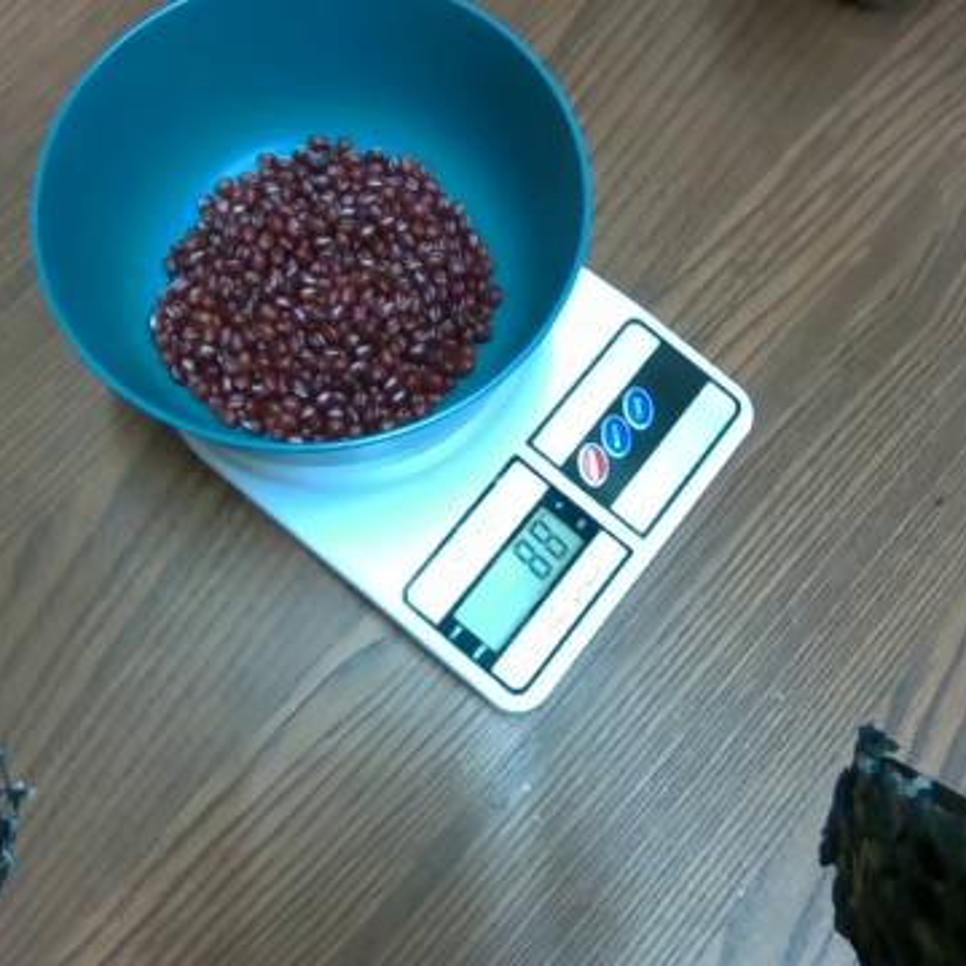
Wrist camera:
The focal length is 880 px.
Compared with the jaws, the blue bowl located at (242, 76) is off to the left.
Along the gripper's pointing direction, the white scale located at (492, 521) lies ahead of the fingertips by 0.20 m.
The sideways correction needed to align the end effector with the white scale is 0.02 m to the right.
